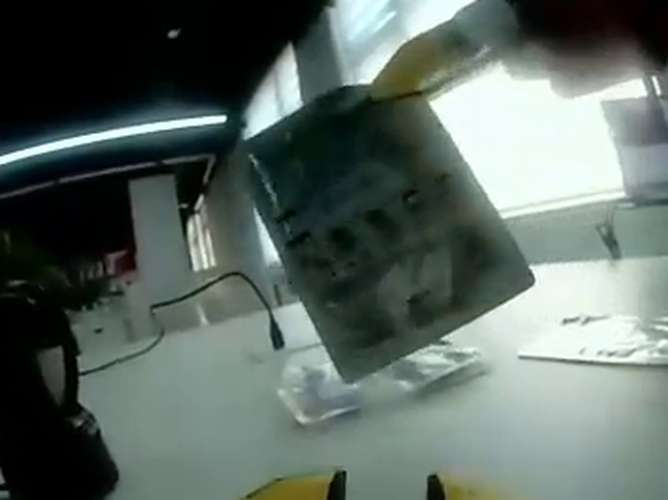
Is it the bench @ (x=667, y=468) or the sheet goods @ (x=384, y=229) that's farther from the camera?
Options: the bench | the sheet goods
the sheet goods
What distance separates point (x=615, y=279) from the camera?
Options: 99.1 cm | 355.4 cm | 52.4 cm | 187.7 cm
52.4 cm
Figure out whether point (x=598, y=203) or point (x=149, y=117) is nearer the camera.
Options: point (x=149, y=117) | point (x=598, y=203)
point (x=598, y=203)
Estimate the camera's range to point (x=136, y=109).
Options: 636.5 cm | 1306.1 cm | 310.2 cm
310.2 cm
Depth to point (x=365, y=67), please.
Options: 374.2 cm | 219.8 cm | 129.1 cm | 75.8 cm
219.8 cm
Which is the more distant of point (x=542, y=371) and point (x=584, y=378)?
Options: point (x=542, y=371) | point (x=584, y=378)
point (x=542, y=371)
